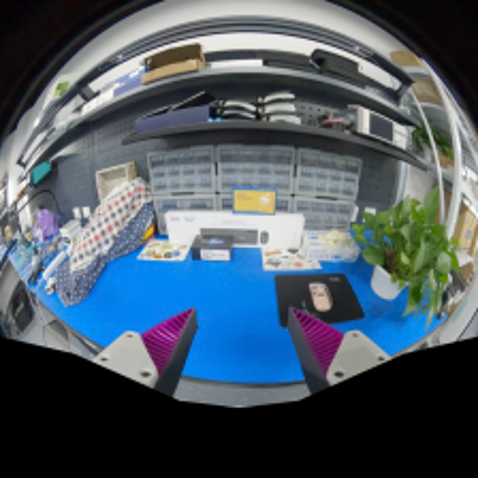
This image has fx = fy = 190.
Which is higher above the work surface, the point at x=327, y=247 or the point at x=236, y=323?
the point at x=327, y=247
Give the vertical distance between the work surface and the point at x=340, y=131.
46.3 cm
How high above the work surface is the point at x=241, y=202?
18.8 cm
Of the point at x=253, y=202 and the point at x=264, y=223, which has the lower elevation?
the point at x=264, y=223
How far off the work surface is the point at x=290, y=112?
51.4 cm
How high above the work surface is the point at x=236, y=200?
19.5 cm
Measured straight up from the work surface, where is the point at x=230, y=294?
0.0 cm
